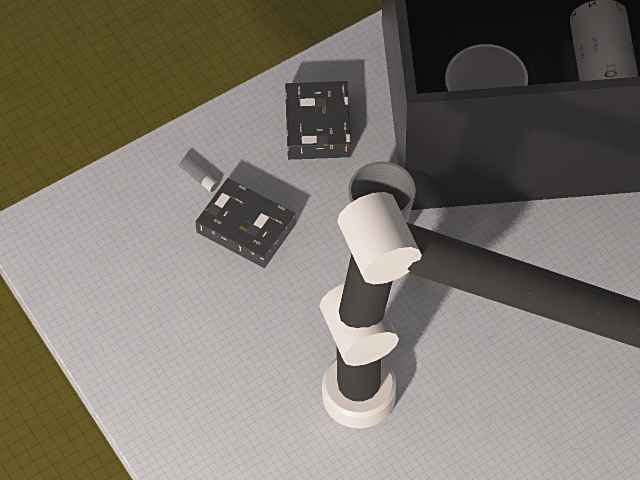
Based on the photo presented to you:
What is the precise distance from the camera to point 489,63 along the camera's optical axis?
8.620 ft

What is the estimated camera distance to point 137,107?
358.4 centimetres

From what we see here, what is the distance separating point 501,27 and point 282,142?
0.984ft

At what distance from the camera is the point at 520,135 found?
98.10 inches

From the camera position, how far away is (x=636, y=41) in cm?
271.6

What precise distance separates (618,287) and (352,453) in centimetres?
35.5

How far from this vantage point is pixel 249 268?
2.58 metres

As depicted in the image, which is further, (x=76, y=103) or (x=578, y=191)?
(x=76, y=103)

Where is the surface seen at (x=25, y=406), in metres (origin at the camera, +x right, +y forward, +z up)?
(-0.423, 3.333, -0.239)

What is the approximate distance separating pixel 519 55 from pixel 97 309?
1.906 ft

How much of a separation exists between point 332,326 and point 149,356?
27.7cm

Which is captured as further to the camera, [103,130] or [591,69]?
[103,130]

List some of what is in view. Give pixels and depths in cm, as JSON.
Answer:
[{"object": "battery", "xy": [198, 174], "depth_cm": 262.2}]

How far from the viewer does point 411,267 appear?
2.21 metres

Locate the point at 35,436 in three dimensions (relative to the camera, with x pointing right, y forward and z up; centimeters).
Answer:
(-40.6, 330.9, -28.0)

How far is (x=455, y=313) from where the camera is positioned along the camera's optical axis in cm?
254.4

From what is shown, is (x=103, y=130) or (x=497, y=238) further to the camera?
(x=103, y=130)

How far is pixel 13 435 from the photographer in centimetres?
331.0
